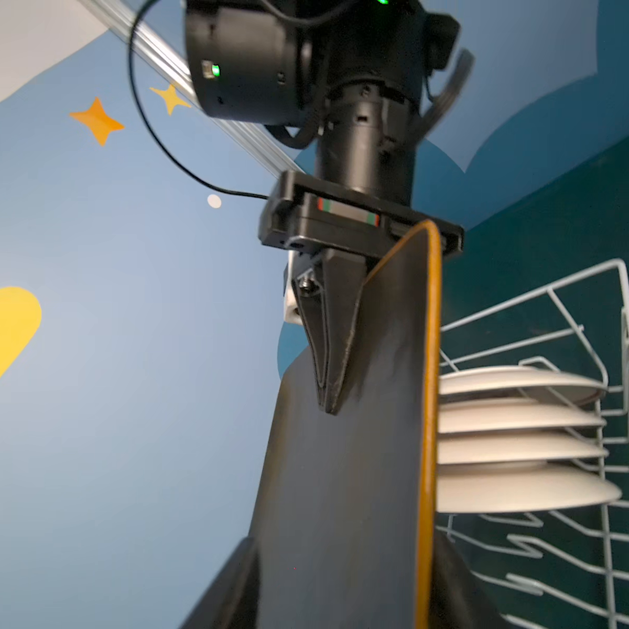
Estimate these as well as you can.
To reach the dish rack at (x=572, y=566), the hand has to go right.
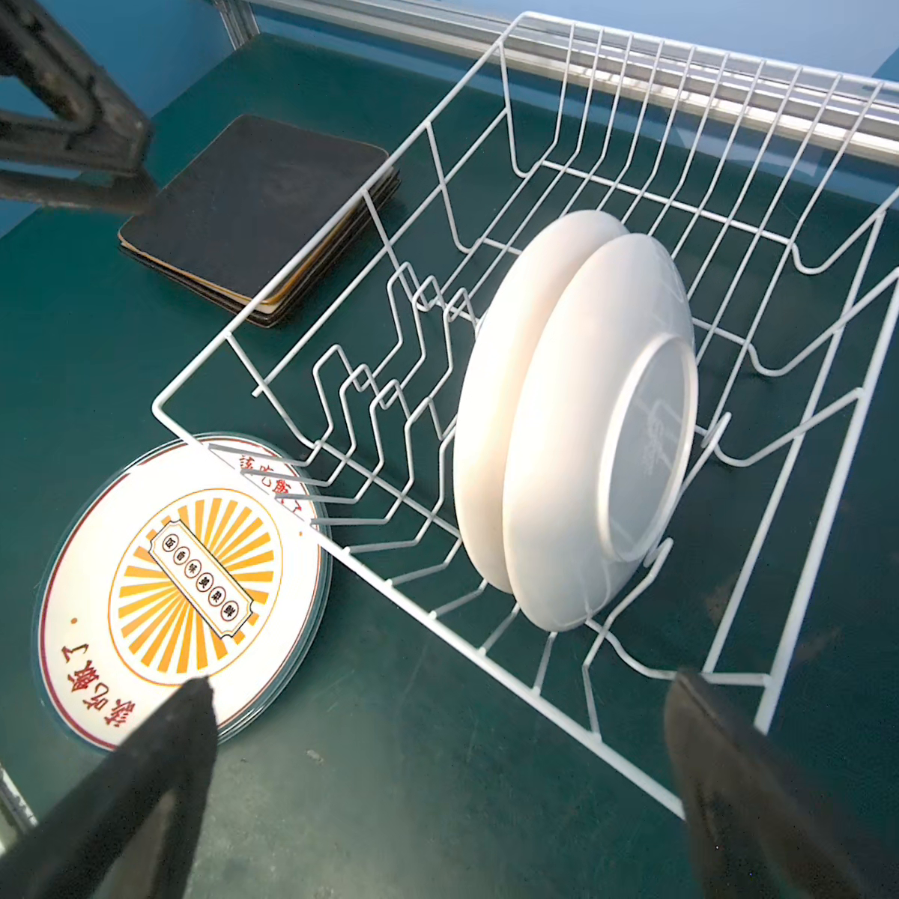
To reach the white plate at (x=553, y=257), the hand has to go right.
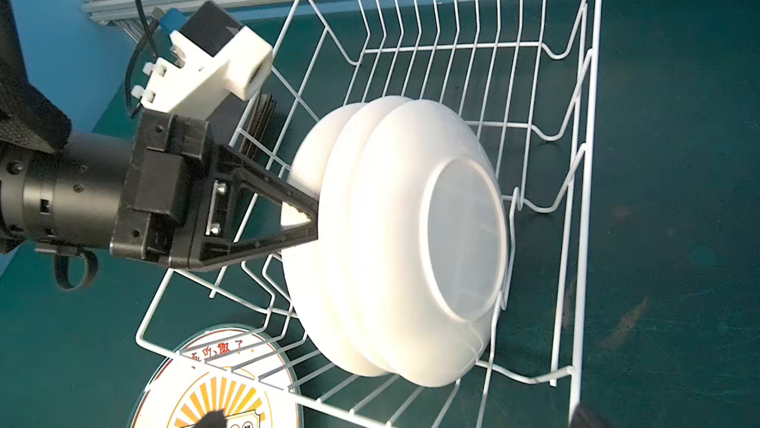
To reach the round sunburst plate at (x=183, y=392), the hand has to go left.
